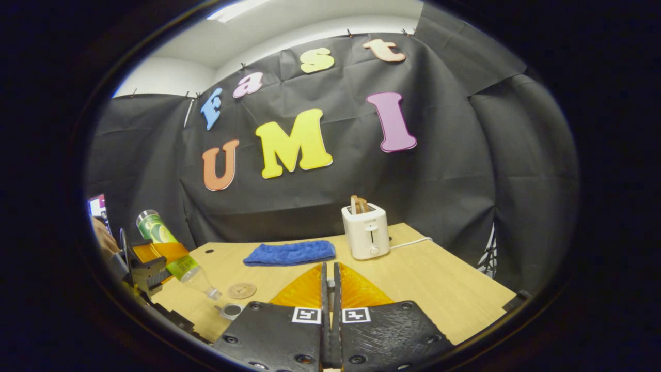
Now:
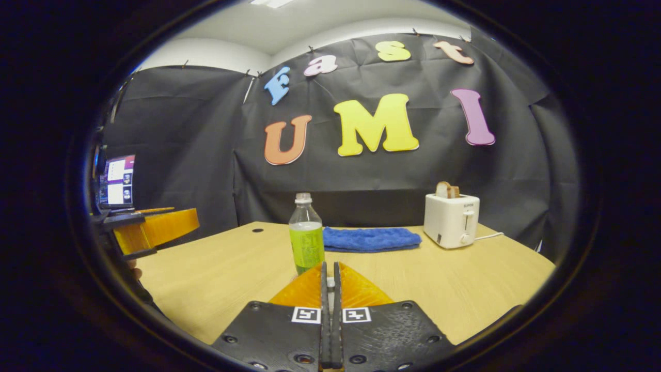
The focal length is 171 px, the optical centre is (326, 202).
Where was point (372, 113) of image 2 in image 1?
[288, 134]
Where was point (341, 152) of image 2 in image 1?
[264, 174]
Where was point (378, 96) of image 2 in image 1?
[294, 115]
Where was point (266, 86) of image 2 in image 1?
[202, 109]
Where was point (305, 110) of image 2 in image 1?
[234, 134]
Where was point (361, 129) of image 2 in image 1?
[279, 151]
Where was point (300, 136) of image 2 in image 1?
[231, 161]
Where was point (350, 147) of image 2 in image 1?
[271, 169]
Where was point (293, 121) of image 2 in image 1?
[224, 146]
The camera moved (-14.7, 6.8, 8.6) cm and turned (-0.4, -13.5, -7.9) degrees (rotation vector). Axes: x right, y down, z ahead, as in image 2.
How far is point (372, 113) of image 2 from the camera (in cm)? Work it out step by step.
Match in image 1: (288, 134)
Lens distortion: too large to triangulate
Estimated depth ≈ 62.1 cm
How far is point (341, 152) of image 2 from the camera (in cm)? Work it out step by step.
Match in image 1: (264, 174)
Lens distortion: too large to triangulate
Estimated depth ≈ 70.6 cm
